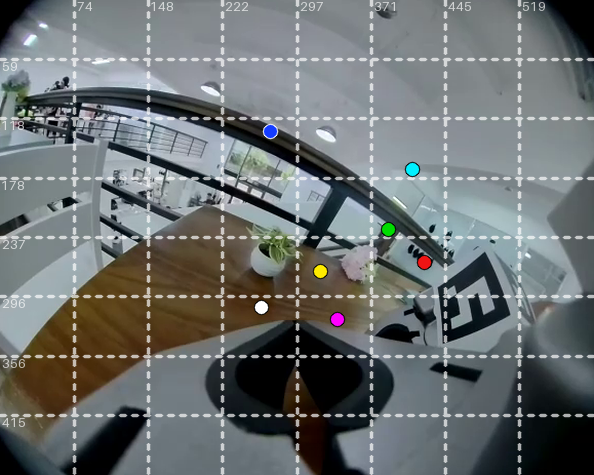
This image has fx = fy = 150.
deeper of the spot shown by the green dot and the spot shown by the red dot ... The spot shown by the red dot.
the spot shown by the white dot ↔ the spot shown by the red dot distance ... 13.3 ft.
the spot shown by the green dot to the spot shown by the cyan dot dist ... 4.1 ft.
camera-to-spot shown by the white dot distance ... 0.6 ft.
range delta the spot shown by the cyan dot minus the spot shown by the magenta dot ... 6.9 ft.
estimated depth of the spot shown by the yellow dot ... 1.3 ft.
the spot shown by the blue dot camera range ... 1.4 ft.
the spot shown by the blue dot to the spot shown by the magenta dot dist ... 1.7 ft.
